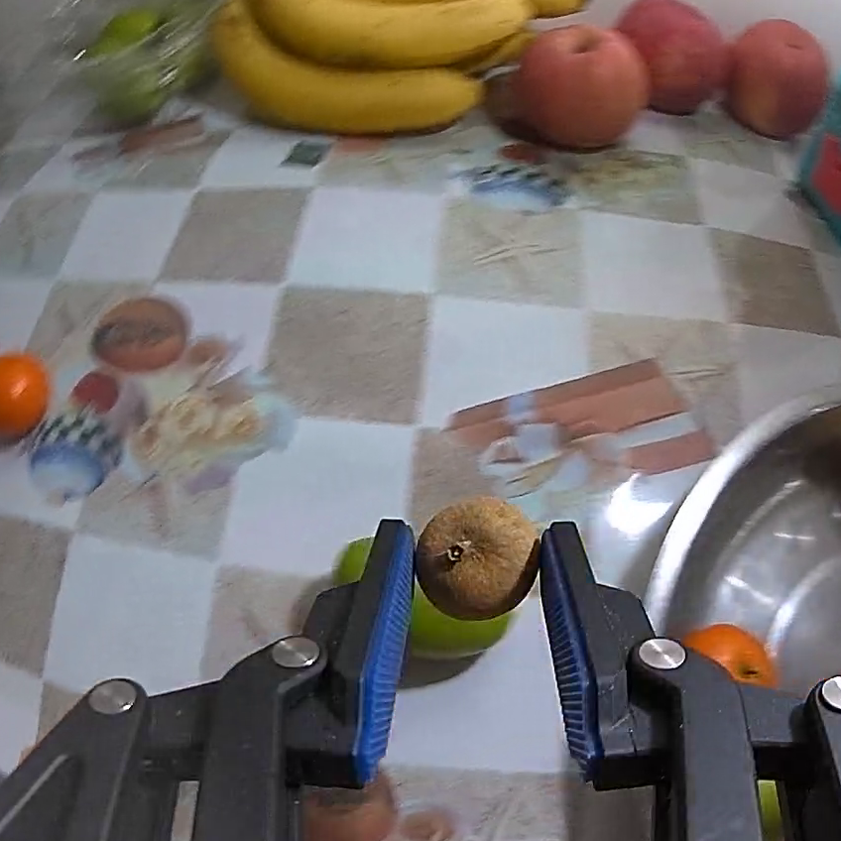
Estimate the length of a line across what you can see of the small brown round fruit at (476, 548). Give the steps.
Real span ≈ 2.4 cm
Edges: (476, 497), (476, 619)
Span in the image = 619 - 497 = 122 px
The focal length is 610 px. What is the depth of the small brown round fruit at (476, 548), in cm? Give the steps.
Distance = focal length * real span / span in the image = 610 * 2.4 / 122 = 12.0 cm
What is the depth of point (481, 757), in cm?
16.7
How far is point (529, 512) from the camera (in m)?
0.211
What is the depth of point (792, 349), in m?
0.250
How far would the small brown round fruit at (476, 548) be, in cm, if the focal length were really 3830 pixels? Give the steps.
Distance = focal length * real span / span in the image = 3830 * 2.4 / 122 = 75.3 cm
